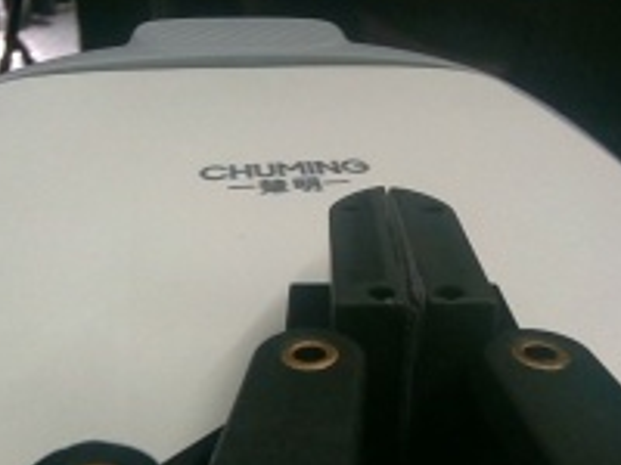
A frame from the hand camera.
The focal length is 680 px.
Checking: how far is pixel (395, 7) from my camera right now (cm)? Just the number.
138.0

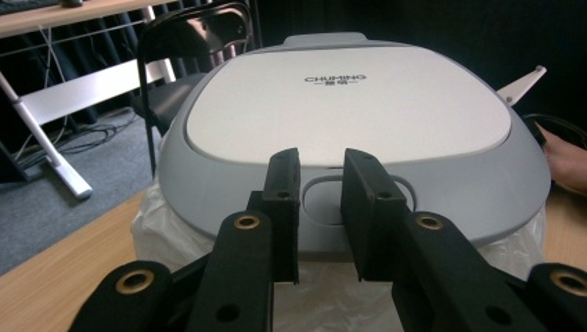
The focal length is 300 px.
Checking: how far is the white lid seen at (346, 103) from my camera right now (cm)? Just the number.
16.6

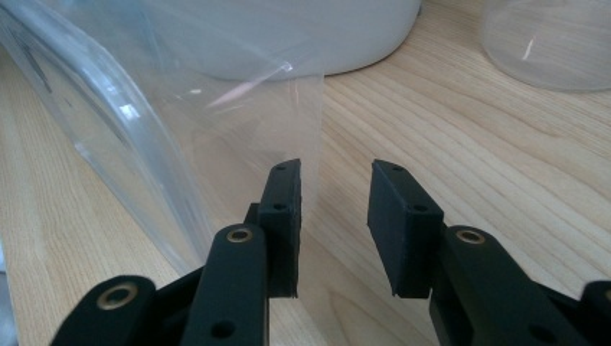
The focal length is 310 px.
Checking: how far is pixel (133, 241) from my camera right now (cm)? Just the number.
16.4

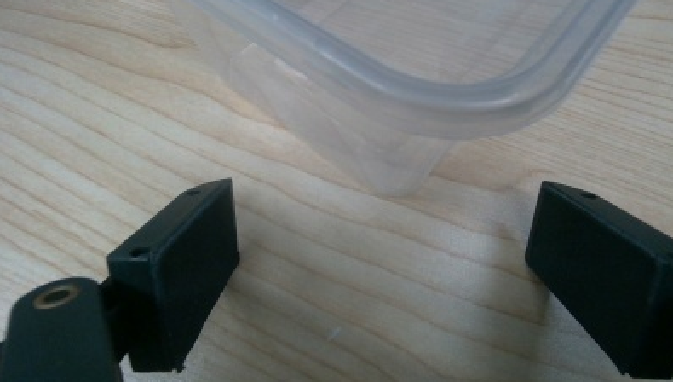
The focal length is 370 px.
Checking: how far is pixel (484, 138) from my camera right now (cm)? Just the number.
11.7

